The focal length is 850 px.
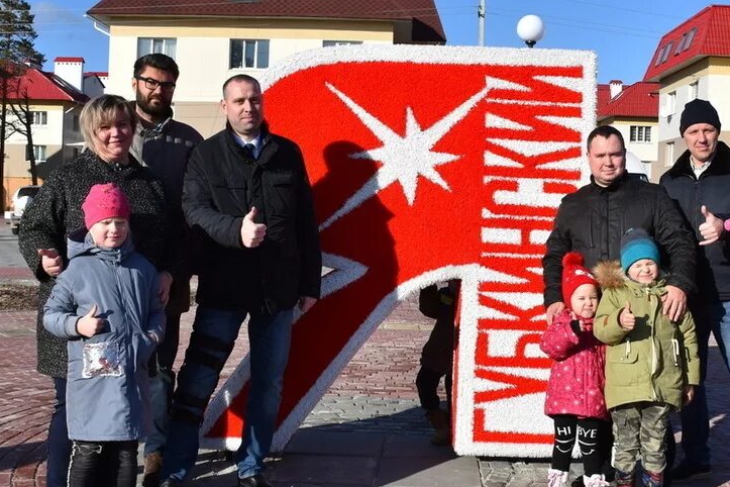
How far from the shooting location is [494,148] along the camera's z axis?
16.3 feet

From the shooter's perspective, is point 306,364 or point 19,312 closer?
point 306,364

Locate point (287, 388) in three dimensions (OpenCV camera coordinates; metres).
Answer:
(-0.45, 0.83, 4.90)

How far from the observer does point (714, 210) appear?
14.9ft

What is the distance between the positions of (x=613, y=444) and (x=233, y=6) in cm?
3341

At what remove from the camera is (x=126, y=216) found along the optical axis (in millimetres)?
3591

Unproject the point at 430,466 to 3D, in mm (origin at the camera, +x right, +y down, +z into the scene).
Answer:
(386, 1308, 5024)

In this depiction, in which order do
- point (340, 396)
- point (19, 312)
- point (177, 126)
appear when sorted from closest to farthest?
1. point (177, 126)
2. point (340, 396)
3. point (19, 312)

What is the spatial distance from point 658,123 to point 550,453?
46.7 meters

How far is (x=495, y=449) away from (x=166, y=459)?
6.15 ft

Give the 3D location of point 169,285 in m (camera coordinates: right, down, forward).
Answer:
(-0.89, 0.19, 3.87)

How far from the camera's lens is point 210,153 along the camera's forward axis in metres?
4.24

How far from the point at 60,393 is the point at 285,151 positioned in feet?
5.16

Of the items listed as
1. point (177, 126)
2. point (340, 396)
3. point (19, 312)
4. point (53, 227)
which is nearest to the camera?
point (53, 227)

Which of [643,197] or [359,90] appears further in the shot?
[359,90]

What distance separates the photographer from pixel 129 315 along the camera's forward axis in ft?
11.8

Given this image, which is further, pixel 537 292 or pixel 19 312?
pixel 19 312

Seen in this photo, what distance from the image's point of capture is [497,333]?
4941 mm

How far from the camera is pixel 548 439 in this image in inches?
193

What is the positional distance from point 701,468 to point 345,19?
1250 inches

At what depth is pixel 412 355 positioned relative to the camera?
901cm

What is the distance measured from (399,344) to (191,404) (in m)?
5.53

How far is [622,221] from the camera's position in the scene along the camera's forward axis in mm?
4244
